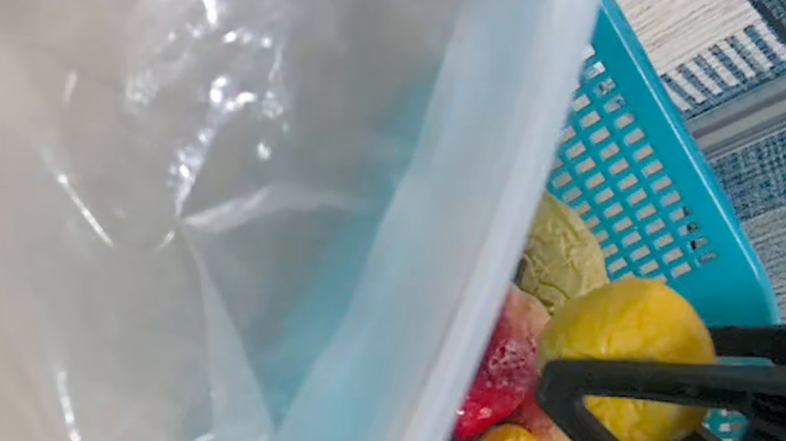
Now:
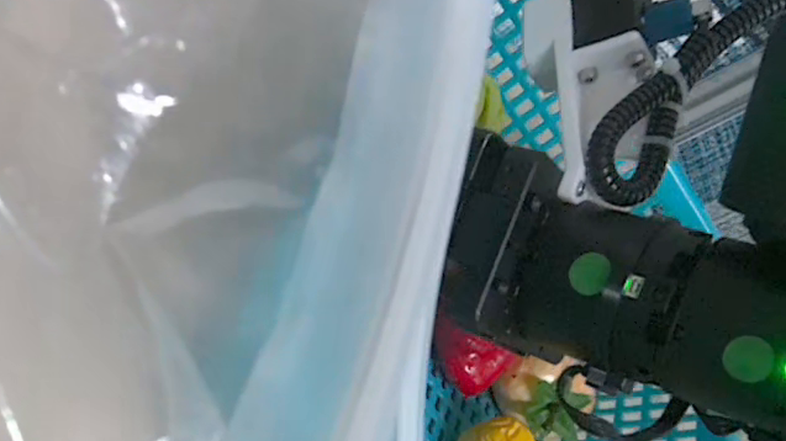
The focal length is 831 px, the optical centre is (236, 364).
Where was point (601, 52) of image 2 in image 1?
moved
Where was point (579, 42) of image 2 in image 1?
moved
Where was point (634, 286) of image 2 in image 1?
moved
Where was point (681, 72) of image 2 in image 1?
moved
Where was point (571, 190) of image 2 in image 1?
moved
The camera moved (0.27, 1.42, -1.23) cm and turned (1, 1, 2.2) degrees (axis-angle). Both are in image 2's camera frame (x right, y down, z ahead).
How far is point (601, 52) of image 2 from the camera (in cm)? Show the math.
In image 1: it moved, so can't triangulate
Estimated depth ≈ 32.9 cm
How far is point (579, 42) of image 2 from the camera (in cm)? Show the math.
In image 1: it moved, so can't triangulate
Estimated depth ≈ 33.0 cm
